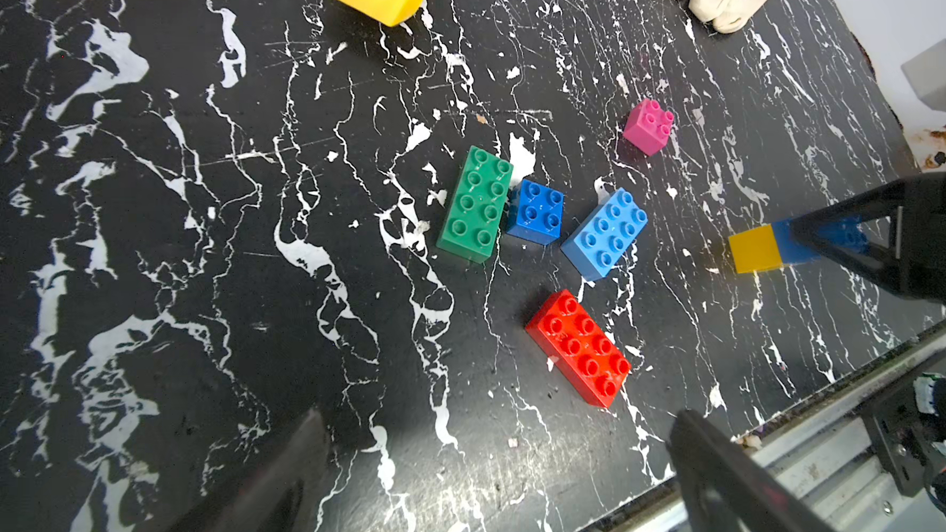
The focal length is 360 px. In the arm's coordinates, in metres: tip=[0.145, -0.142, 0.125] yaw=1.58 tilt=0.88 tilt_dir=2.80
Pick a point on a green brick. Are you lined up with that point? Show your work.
Green brick: pixel (467, 236)
Going straight down, the gripper lands at: (420, 396)
Error right in the picture ~ 0.018 m
Error up in the picture ~ 0.083 m
Picture right, in the arm's axes = (cos(yaw), sin(yaw)) = (cos(1.58), sin(1.58)) = (-0.009, 1.000)
Picture up, in the arm's axes = (-sin(yaw), cos(yaw)) = (-1.000, -0.009)
Move = error right * picture right + error up * picture up = 0.018 * (-0.009, 1.000) + 0.083 * (-1.000, -0.009) = (-0.083, 0.017) m
Target = tip + move = (0.145, -0.142) + (-0.083, 0.017) = (0.062, -0.125) m
Length of the move = sqrt((-0.083)**2 + 0.017**2) = 0.085 m
Lined up (within 0.02 m)? 0.085 >= 0.02, so no
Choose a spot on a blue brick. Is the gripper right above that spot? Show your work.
Blue brick: pixel (609, 229)
Going straight down, the gripper lands at: (420, 396)
Error right in the picture ~ 0.121 m
Error up in the picture ~ 0.099 m
Picture right, in the arm's axes = (cos(yaw), sin(yaw)) = (cos(1.58), sin(1.58)) = (-0.009, 1.000)
Picture up, in the arm's axes = (-sin(yaw), cos(yaw)) = (-1.000, -0.009)
Move = error right * picture right + error up * picture up = 0.121 * (-0.009, 1.000) + 0.099 * (-1.000, -0.009) = (-0.100, 0.120) m
Target = tip + move = (0.145, -0.142) + (-0.100, 0.120) = (0.045, -0.022) m
Length of the move = sqrt((-0.100)**2 + 0.120**2) = 0.156 m
Lined up (within 0.02 m)? 0.156 >= 0.02, so no
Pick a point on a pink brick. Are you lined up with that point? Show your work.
Pink brick: pixel (648, 125)
Going straight down, the gripper lands at: (420, 396)
Error right in the picture ~ 0.168 m
Error up in the picture ~ 0.188 m
Picture right, in the arm's axes = (cos(yaw), sin(yaw)) = (cos(1.58), sin(1.58)) = (-0.009, 1.000)
Picture up, in the arm's axes = (-sin(yaw), cos(yaw)) = (-1.000, -0.009)
Move = error right * picture right + error up * picture up = 0.168 * (-0.009, 1.000) + 0.188 * (-1.000, -0.009) = (-0.190, 0.166) m
Target = tip + move = (0.145, -0.142) + (-0.190, 0.166) = (-0.045, 0.024) m
Length of the move = sqrt((-0.190)**2 + 0.166**2) = 0.252 m
Lined up (within 0.02 m)? 0.252 >= 0.02, so no
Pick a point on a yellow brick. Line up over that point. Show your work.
Yellow brick: pixel (755, 249)
Going straight down, the gripper lands at: (420, 396)
Error right in the picture ~ 0.261 m
Error up in the picture ~ 0.098 m
Picture right, in the arm's axes = (cos(yaw), sin(yaw)) = (cos(1.58), sin(1.58)) = (-0.009, 1.000)
Picture up, in the arm's axes = (-sin(yaw), cos(yaw)) = (-1.000, -0.009)
Move = error right * picture right + error up * picture up = 0.261 * (-0.009, 1.000) + 0.098 * (-1.000, -0.009) = (-0.100, 0.260) m
Target = tip + move = (0.145, -0.142) + (-0.100, 0.260) = (0.045, 0.118) m
Length of the move = sqrt((-0.100)**2 + 0.260**2) = 0.279 m
Lined up already (within 0.02 m)? 0.279 >= 0.02, so no
